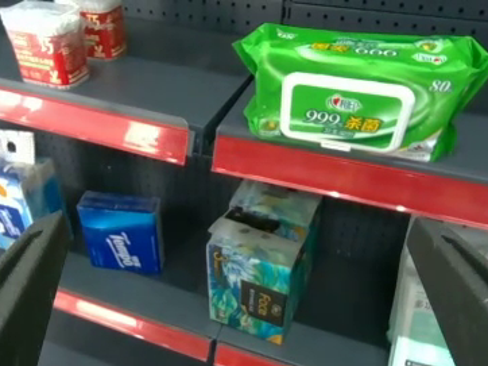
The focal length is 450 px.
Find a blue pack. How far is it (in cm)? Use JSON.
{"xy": [117, 232], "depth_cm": 81.7}
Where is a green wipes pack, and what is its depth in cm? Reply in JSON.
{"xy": [364, 88], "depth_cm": 38.4}
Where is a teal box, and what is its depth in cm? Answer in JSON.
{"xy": [259, 264], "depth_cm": 63.6}
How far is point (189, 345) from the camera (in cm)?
77.5
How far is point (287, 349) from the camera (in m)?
0.739
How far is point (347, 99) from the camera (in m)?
0.396
